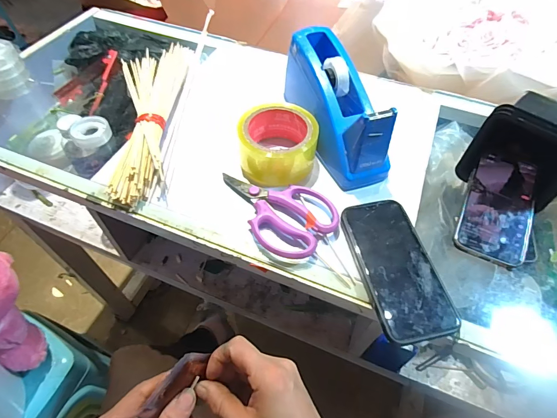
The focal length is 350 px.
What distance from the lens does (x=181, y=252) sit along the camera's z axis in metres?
0.566

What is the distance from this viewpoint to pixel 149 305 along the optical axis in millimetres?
1108

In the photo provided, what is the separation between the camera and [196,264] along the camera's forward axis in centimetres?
55.4

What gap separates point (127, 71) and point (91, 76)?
0.134 metres

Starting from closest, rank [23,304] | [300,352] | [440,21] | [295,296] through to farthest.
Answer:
[295,296]
[440,21]
[300,352]
[23,304]

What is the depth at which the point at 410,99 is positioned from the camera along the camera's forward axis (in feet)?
1.848

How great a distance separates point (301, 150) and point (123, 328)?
935 millimetres

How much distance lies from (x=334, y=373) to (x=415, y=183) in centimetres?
73.8

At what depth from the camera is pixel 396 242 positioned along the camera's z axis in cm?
38.5

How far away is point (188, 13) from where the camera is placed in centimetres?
84.3

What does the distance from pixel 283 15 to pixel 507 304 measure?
743 mm

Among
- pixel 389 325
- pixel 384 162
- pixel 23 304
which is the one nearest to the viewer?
pixel 389 325

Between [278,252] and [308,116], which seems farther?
[308,116]

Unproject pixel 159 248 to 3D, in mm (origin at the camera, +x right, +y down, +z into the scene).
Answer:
(-196, 65, 572)

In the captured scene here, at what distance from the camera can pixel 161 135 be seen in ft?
1.558

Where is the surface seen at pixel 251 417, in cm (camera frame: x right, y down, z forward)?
(-2.0, 15.8, 26.3)

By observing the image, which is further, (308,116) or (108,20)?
(108,20)

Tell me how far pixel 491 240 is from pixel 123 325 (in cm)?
104.7

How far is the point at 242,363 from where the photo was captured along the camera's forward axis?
0.875ft

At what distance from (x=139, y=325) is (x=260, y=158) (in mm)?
893

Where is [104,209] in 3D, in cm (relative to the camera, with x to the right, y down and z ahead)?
(-21.6, 0.1, 43.2)

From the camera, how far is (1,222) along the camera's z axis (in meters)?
1.237

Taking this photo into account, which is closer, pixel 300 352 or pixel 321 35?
pixel 321 35
